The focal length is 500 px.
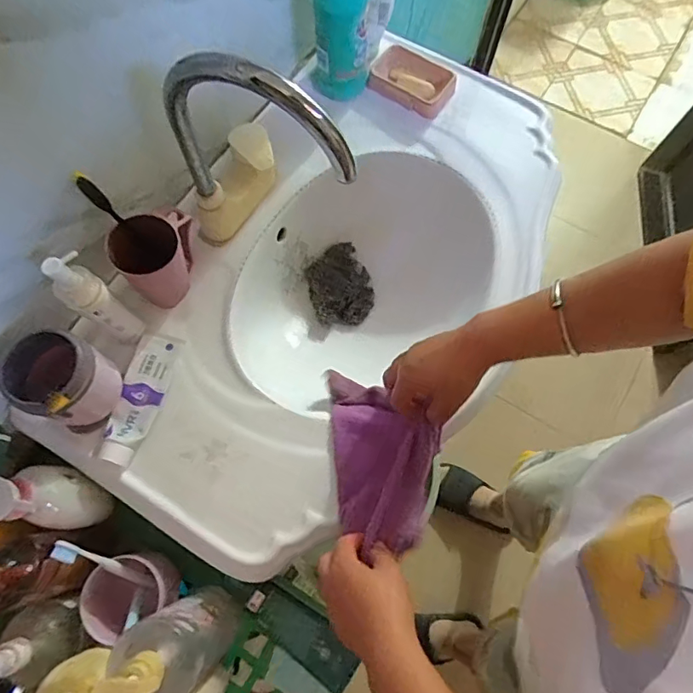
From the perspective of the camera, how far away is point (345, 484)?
22.60 inches

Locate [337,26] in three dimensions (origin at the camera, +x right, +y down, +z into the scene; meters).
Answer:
(-0.012, -0.424, 0.655)

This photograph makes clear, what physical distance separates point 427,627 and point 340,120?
3.449 feet

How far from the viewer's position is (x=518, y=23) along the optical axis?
164.1 cm

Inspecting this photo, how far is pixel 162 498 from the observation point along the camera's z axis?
1.863 feet

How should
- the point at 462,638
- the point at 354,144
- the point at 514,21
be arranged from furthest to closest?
the point at 514,21 → the point at 462,638 → the point at 354,144

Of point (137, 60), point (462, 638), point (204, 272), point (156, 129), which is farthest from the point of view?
point (462, 638)

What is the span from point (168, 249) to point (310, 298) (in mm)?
277

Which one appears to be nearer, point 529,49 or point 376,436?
point 376,436

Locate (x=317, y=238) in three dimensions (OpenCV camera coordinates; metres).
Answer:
(-0.053, -0.198, 0.915)

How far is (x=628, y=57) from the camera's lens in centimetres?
164.2

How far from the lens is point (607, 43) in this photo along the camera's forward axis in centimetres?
165.6

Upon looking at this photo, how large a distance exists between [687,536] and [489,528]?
1089mm

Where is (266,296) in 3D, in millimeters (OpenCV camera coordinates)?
(-117, -73, 728)

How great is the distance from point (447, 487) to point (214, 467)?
0.809 metres

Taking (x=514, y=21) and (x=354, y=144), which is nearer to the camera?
(x=354, y=144)

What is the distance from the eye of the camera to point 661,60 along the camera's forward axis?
5.414ft

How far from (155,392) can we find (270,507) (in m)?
0.195

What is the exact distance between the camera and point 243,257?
683 millimetres

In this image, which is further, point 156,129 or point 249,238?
point 249,238

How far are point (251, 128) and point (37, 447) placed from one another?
47.6 centimetres

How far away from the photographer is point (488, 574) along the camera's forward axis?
1.262 meters

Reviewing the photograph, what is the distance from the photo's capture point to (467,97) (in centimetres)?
74.1
